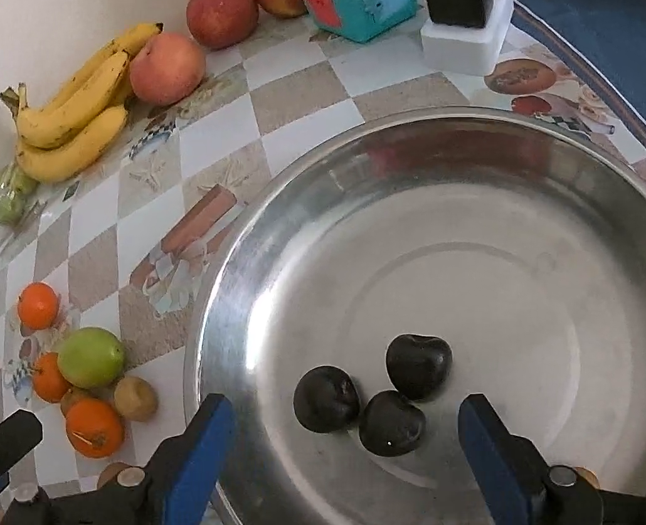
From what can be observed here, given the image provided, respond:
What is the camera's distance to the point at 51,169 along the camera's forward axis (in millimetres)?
331

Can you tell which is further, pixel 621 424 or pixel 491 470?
pixel 621 424

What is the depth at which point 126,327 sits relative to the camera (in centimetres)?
23.2

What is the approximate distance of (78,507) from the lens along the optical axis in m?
0.059

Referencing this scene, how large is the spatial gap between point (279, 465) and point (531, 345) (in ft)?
0.417

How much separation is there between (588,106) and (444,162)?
116 millimetres

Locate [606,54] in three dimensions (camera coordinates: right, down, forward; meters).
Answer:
(0.209, -0.166, 0.200)

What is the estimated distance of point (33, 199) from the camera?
1.265 feet

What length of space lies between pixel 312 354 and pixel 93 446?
0.465 feet

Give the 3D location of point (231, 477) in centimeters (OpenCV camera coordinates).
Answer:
(-4.0, 9.0, 14.2)

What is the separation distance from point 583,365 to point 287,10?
0.379m

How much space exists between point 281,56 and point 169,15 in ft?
0.645

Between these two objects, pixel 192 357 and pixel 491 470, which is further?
pixel 192 357

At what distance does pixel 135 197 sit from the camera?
282mm

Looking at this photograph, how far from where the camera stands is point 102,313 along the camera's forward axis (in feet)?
0.808

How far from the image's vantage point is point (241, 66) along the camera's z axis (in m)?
0.315

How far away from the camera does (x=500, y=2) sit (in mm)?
214

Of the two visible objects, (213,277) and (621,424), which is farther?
(213,277)

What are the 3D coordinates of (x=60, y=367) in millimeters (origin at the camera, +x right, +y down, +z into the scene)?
(-170, 62, 198)

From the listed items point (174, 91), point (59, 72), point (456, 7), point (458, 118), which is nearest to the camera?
point (458, 118)

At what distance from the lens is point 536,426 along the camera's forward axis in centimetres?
13.4

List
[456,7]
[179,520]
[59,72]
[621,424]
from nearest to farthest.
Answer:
[179,520] → [621,424] → [456,7] → [59,72]

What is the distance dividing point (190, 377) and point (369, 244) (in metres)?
0.109
